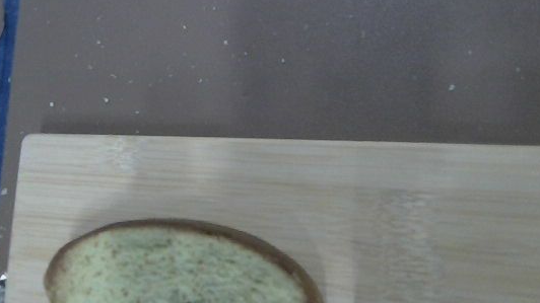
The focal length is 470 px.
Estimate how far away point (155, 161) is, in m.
0.190
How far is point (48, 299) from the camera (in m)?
0.177
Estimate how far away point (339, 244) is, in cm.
16.9
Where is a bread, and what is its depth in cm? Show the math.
Location: (174, 297)
Opposite edges: (47, 293), (319, 293)
Size in the image = 319 − 47 = 272 px
Real size ≈ 10.0 cm
Depth = focal length × real size / size in the image = 470 × 10.0 / 272 = 17.3 cm
